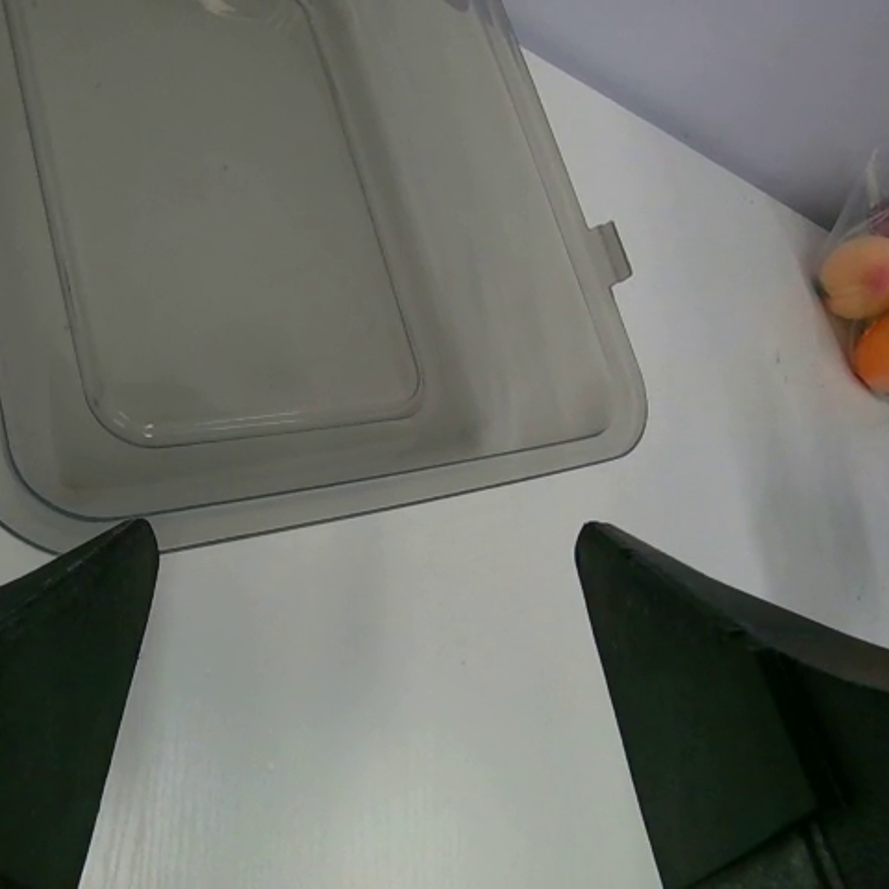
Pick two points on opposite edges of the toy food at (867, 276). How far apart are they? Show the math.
Actual size ≈ 7.4 cm
Opposite edges: (854, 237), (879, 311)
Apparent size = √((879 - 854)² + (311 - 237)²) = 78 px
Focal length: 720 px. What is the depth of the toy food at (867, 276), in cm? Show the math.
Distance = focal length × actual size / apparent size = 720 × 7.4 / 78 = 68.3 cm
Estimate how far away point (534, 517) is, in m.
0.422
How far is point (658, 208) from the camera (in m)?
0.609
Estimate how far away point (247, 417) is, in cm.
34.7
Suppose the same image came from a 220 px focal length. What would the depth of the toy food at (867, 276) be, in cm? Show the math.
Distance = focal length × actual size / apparent size = 220 × 7.4 / 78 = 20.9 cm
